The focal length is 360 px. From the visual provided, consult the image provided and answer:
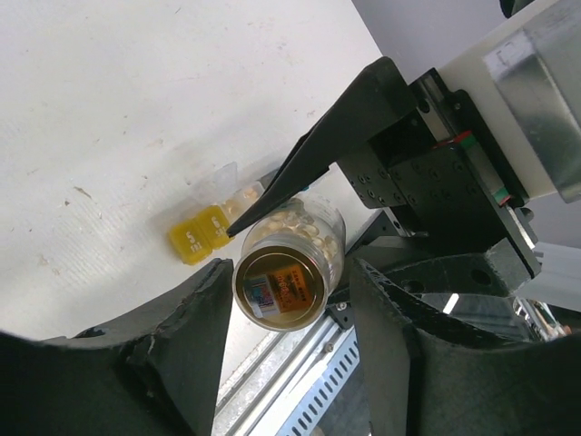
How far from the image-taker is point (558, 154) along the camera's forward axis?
81 mm

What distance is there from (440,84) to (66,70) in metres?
0.340

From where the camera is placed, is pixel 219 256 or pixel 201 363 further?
pixel 219 256

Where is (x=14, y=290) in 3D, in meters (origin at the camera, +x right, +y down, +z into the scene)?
(-0.224, 0.056, 0.285)

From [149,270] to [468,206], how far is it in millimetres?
295

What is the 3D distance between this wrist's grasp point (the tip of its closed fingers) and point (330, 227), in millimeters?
41

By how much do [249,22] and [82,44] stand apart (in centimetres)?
19.8

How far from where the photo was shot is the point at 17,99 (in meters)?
0.303

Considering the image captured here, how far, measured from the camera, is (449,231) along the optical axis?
0.521 ft

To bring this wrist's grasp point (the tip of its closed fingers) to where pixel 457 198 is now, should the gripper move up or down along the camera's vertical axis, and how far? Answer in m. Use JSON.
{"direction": "up", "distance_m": 0.027}

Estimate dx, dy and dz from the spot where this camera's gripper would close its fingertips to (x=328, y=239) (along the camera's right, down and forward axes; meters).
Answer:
(0.018, -0.010, 0.022)

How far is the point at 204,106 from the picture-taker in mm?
396

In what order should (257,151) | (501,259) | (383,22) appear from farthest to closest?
(383,22) > (257,151) > (501,259)

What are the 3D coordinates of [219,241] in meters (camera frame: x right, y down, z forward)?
(-0.072, 0.020, 0.358)

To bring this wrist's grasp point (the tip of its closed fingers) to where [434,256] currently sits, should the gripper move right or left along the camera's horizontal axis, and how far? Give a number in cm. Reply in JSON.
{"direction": "right", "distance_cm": 6.0}

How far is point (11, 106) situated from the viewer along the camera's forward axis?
30.0cm

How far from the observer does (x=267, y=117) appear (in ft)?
1.438

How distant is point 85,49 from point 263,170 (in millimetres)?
214

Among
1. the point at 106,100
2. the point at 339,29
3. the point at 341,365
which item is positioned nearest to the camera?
the point at 106,100

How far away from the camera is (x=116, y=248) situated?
32.9 centimetres

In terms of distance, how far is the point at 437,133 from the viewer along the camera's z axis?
0.455 feet

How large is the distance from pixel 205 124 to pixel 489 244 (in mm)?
332

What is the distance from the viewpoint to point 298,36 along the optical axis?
0.481 metres

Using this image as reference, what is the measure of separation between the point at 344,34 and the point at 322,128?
17.93 inches

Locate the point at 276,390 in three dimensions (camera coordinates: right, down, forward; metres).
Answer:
(-0.016, 0.191, 0.401)

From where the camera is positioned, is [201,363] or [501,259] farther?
[501,259]

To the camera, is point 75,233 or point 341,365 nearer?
point 75,233
